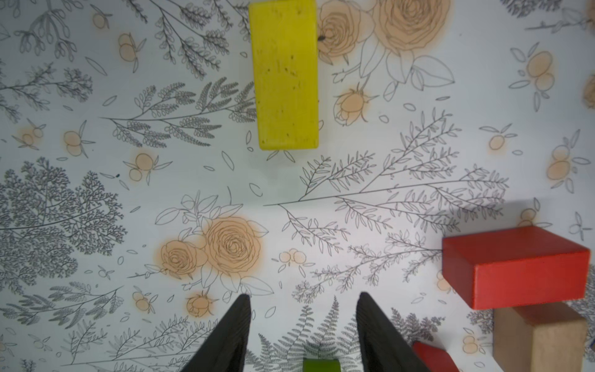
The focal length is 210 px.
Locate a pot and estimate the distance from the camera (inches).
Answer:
Not in frame.
Report the depth value at pixel [488, 318]. Measure in inches.
Answer:
6.1
does pixel [525, 280] sit further than 10 inches away from the lens
Answer:
No.
